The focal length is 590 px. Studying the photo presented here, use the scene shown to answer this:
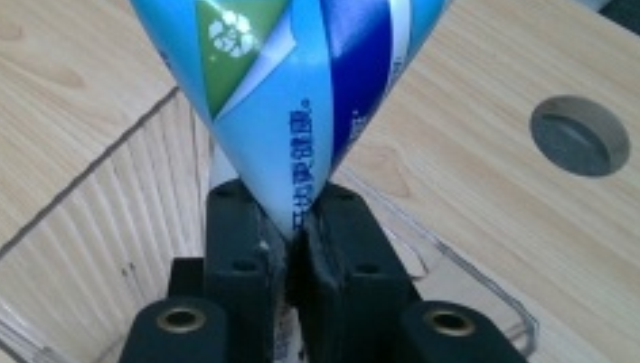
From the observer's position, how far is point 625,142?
0.322 metres

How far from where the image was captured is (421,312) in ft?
0.252

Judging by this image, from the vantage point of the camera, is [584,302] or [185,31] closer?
[185,31]

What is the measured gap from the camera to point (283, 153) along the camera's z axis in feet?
0.286

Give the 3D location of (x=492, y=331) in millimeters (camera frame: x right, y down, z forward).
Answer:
(20, 18, 73)

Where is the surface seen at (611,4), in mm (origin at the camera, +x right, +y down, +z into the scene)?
(598, -369, 1345)

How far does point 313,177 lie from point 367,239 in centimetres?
1.3

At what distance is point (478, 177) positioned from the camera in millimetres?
299

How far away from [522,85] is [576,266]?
102 mm

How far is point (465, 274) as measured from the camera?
0.146m

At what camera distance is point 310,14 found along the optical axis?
0.079 m

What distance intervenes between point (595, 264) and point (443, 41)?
139 millimetres

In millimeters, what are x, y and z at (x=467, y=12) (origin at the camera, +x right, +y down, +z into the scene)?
(82, -96, 354)

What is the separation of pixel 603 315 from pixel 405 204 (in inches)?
3.77

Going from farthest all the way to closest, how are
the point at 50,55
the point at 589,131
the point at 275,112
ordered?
1. the point at 589,131
2. the point at 50,55
3. the point at 275,112

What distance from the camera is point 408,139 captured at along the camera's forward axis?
0.304 meters

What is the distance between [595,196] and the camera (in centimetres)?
30.3

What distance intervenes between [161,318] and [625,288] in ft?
0.859

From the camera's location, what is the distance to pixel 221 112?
8.4 centimetres

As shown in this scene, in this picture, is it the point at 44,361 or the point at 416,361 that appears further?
the point at 44,361

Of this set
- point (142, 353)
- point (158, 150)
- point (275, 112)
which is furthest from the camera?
point (158, 150)

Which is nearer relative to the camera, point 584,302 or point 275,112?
point 275,112

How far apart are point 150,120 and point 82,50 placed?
0.180 m
